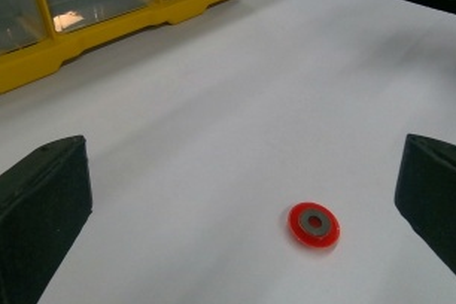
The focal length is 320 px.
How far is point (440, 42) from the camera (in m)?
0.373
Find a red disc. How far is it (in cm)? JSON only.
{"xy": [312, 222], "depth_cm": 18.8}
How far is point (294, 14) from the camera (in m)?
0.411
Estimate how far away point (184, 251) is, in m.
0.177
